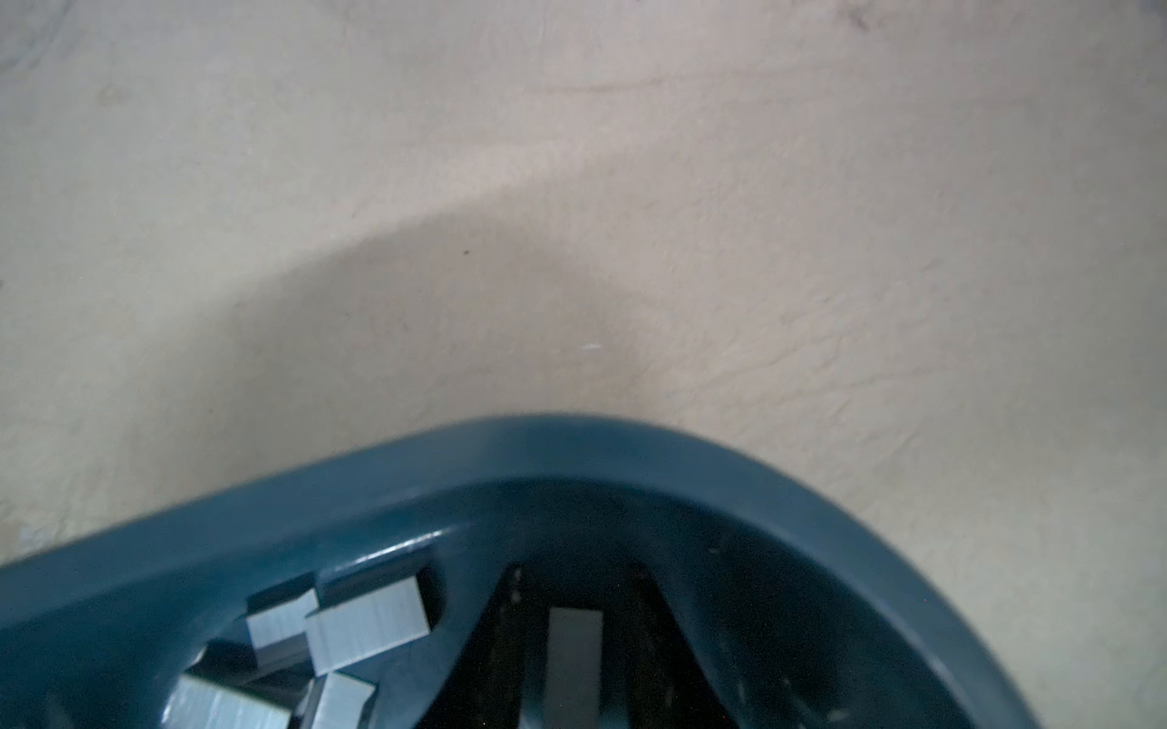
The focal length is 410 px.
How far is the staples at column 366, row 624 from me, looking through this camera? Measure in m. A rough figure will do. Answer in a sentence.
Along the camera's viewing axis, the staples at column 366, row 624 is 0.09 m out.
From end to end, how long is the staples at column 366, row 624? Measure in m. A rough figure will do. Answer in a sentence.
The overall length of the staples at column 366, row 624 works out to 0.03 m.
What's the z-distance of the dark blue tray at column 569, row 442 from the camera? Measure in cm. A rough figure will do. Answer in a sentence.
In camera coordinates, the dark blue tray at column 569, row 442 has a depth of 4 cm.
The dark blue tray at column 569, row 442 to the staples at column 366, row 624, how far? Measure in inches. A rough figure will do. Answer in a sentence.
The distance separating the dark blue tray at column 569, row 442 and the staples at column 366, row 624 is roughly 3 in.
